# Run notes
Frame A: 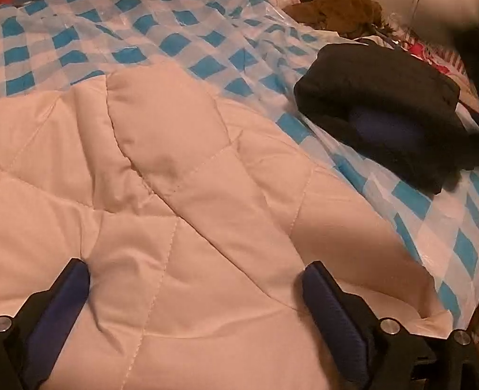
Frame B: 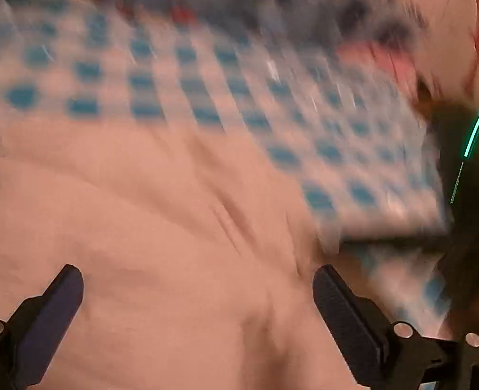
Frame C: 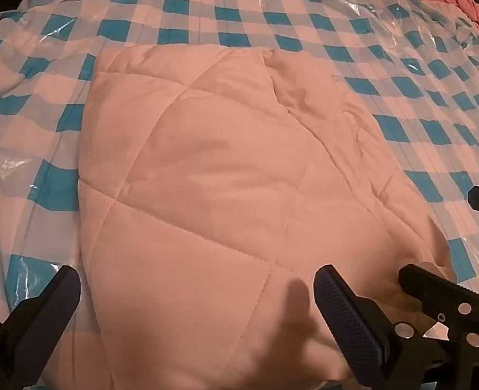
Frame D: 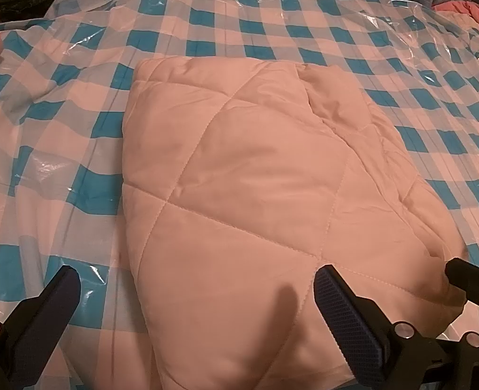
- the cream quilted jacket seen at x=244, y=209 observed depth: 16.3 cm
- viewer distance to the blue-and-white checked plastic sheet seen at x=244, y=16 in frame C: 54.4 cm
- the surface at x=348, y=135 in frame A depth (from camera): 37.3 cm
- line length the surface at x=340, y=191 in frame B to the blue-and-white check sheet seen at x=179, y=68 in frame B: 43.5 cm
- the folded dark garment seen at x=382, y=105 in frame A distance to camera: 34.9 cm
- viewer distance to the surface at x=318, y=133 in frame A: 38.0 cm
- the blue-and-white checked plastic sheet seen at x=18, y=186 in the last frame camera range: 21.9 cm
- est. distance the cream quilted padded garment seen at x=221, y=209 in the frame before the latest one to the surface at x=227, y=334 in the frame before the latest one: 6.2 cm
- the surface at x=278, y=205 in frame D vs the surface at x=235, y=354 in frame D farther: the surface at x=278, y=205 in frame D
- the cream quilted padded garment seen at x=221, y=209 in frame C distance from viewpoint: 14.7 cm
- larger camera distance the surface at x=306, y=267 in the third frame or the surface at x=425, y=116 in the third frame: the surface at x=425, y=116 in the third frame
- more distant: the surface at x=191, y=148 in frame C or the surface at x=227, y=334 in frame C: the surface at x=191, y=148 in frame C
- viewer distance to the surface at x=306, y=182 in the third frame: 16.8 cm
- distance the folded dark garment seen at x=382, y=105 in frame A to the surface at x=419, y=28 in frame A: 115.4 cm
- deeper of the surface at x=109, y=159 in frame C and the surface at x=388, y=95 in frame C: the surface at x=388, y=95 in frame C
